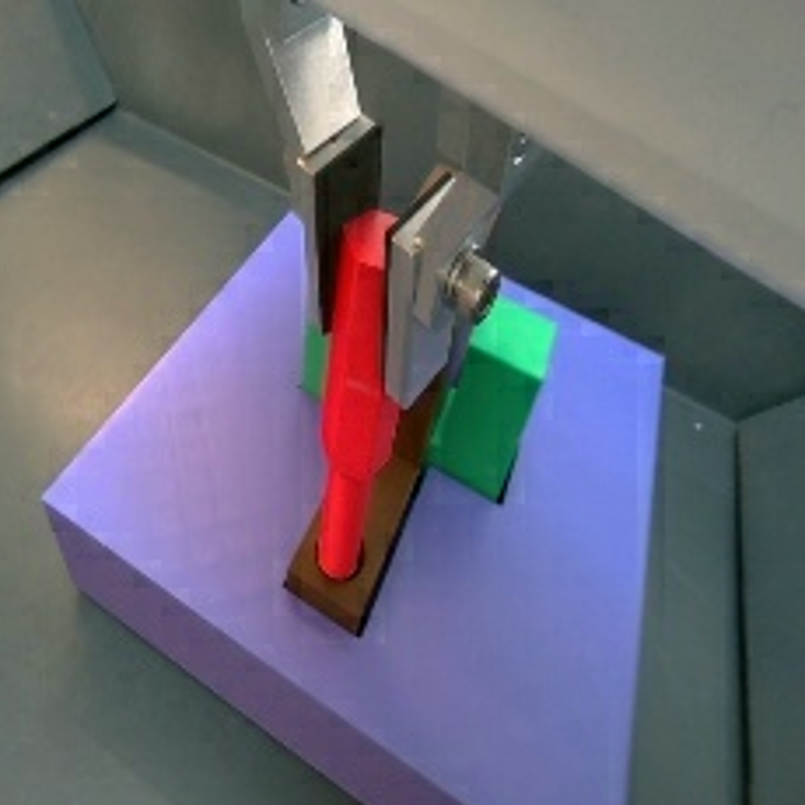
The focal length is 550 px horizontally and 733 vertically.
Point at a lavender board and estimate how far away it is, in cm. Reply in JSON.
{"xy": [484, 712], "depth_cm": 19.4}
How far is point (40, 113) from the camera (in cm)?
43.2
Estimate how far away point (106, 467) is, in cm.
22.7
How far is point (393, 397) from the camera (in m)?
0.143
